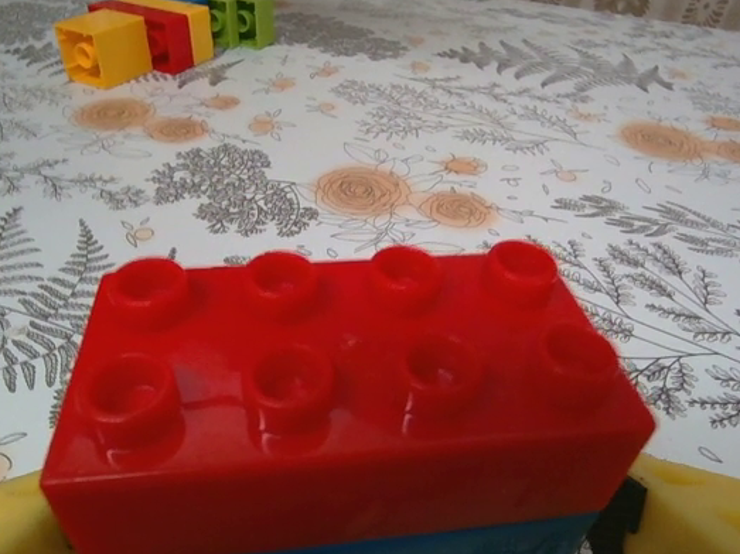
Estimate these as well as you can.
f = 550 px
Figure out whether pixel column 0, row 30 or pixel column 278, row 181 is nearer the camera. pixel column 278, row 181
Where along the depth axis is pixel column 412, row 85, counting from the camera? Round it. 34 cm
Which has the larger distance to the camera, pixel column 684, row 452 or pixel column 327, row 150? pixel column 327, row 150
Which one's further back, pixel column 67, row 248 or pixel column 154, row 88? pixel column 154, row 88
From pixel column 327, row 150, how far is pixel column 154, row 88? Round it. 12 cm
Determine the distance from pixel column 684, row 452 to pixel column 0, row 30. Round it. 47 cm
